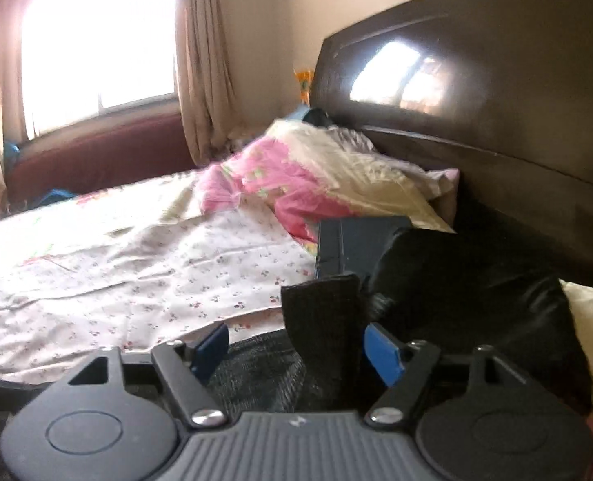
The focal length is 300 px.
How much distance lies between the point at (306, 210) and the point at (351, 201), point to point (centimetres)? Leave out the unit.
8.4
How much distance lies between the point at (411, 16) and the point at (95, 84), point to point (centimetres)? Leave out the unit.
233.7
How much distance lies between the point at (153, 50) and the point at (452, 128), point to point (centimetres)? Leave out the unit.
232.6
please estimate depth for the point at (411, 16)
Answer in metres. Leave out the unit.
0.619
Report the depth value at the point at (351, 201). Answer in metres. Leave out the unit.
0.550
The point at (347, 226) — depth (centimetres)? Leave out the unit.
50.7
